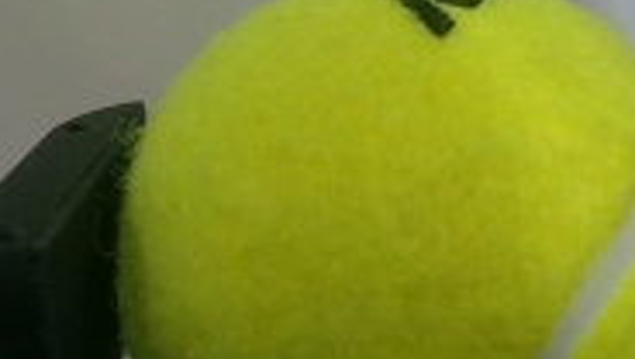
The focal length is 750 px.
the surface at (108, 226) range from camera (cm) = 8.9
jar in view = no
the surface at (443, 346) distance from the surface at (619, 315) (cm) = 1.7
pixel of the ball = (426, 264)
